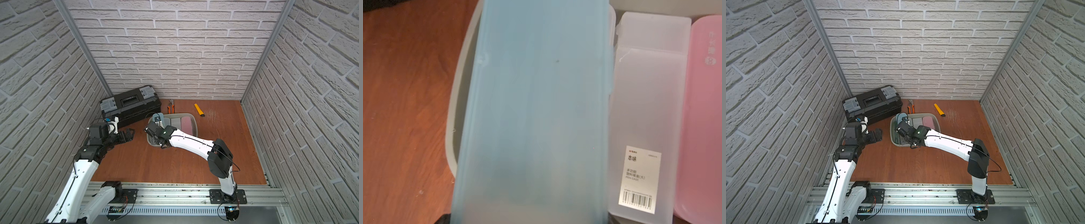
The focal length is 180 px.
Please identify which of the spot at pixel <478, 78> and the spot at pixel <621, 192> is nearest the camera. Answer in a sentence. Checking the spot at pixel <478, 78> against the spot at pixel <621, 192>, the one with less depth is the spot at pixel <478, 78>.
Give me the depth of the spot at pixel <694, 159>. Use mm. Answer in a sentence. The estimated depth of the spot at pixel <694, 159> from the camera is 205 millimeters.
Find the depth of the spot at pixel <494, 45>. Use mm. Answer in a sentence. The spot at pixel <494, 45> is at a depth of 107 millimeters.
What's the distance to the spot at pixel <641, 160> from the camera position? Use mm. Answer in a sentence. The spot at pixel <641, 160> appears at a camera distance of 195 millimeters.
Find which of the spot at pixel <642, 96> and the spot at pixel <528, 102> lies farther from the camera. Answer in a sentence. In terms of distance to the camera, between the spot at pixel <642, 96> and the spot at pixel <528, 102> the larger belongs to the spot at pixel <642, 96>.
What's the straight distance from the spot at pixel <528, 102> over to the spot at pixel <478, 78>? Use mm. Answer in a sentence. The distance separating the spot at pixel <528, 102> and the spot at pixel <478, 78> is roughly 31 millimeters.
